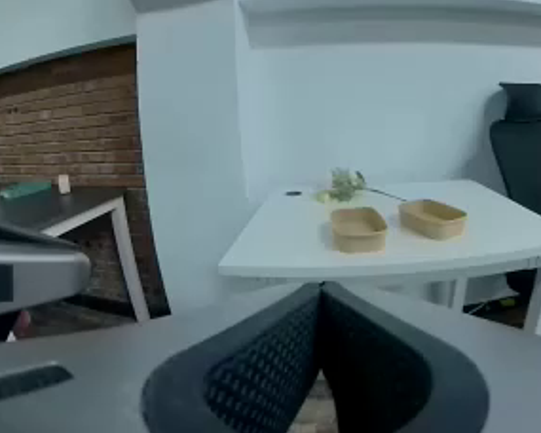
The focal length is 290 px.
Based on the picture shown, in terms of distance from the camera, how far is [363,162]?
1108 millimetres

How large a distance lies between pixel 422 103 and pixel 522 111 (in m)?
0.423

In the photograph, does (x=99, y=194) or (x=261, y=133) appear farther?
(x=99, y=194)

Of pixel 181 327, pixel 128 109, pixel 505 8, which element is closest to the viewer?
pixel 181 327

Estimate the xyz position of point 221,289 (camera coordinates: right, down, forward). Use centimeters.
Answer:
(-20.5, 30.4, 122.9)

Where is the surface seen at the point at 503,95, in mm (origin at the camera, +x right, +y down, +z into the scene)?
(987, -466, 889)

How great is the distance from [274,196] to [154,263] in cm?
82.1

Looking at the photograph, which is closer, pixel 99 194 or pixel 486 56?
pixel 486 56

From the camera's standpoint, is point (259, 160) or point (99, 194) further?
point (99, 194)

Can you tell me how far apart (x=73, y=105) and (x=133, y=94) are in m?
0.403

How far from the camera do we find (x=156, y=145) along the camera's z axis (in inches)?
41.99

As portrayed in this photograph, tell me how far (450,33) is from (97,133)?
1.708 m

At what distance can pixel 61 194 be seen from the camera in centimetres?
129.2

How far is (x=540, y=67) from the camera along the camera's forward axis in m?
0.801

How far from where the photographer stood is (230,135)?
0.993 m

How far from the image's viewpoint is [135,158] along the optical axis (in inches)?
52.14

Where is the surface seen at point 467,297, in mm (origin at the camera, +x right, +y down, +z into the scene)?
(935, 445, 1228)

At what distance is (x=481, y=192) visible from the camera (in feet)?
2.739

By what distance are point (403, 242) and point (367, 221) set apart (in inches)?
4.71

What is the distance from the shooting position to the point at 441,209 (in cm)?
67.4

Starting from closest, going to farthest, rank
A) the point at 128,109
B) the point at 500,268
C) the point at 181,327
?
the point at 181,327 < the point at 500,268 < the point at 128,109

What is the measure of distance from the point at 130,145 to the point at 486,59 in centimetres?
166.7

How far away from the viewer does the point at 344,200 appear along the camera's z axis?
918mm
